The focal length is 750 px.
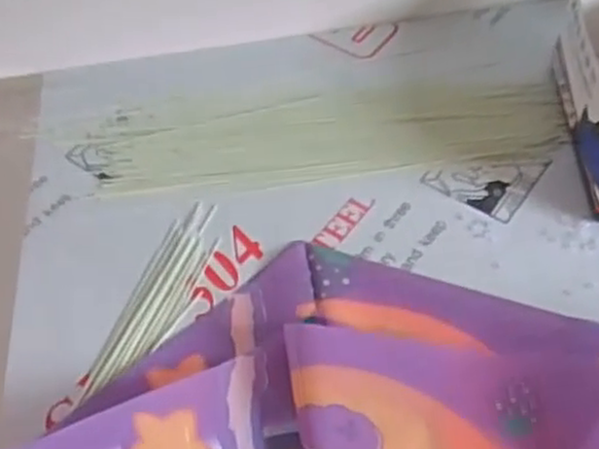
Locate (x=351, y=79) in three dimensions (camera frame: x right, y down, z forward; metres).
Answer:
(0.055, -0.154, 0.801)

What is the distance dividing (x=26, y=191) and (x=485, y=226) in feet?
1.459

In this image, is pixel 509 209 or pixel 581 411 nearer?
pixel 581 411

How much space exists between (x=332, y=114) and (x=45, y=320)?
343 millimetres

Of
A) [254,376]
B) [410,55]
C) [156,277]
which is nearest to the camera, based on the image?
[254,376]

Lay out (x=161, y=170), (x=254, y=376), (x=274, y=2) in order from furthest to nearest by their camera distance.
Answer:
1. (x=274, y=2)
2. (x=161, y=170)
3. (x=254, y=376)

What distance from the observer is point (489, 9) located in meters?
0.850

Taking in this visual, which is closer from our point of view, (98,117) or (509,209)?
(509,209)

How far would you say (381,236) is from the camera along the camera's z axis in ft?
2.203

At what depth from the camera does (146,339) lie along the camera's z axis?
62.3 cm

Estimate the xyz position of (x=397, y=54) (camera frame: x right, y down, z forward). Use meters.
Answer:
(0.106, -0.184, 0.817)

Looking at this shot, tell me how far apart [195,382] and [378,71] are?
0.399m

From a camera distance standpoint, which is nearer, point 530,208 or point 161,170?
point 530,208

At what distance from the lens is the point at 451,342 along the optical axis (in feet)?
1.899

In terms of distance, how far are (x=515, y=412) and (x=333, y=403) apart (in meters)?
0.131

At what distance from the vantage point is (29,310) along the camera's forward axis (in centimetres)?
65.0

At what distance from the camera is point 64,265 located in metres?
0.677

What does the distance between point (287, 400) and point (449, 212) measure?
23.1 cm

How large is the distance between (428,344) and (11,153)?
478 mm

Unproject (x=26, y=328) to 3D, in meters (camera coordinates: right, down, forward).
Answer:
(-0.232, 0.088, 0.640)

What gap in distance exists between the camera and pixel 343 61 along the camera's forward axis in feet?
2.691

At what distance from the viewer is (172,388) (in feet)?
1.852

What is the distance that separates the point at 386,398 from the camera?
0.560 meters
